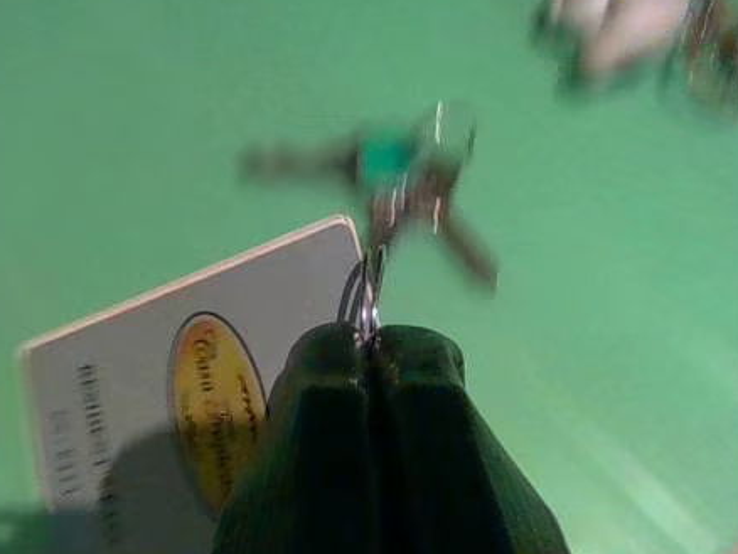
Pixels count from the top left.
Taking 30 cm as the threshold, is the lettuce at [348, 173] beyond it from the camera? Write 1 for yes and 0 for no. Not in the image
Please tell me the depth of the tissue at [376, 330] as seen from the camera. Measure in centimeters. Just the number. Not in the image
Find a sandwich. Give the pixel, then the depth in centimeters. No sandwich visible
